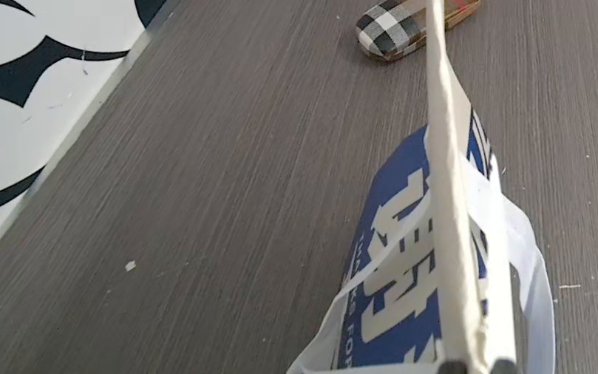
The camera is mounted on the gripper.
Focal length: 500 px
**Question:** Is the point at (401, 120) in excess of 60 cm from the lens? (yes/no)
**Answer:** no

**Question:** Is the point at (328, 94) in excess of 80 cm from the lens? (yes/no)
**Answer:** no

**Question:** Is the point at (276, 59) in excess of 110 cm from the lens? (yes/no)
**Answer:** no

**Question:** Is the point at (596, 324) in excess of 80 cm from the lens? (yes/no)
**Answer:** no

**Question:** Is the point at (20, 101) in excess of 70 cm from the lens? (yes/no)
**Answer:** no

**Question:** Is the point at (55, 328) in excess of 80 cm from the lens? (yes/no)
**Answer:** no

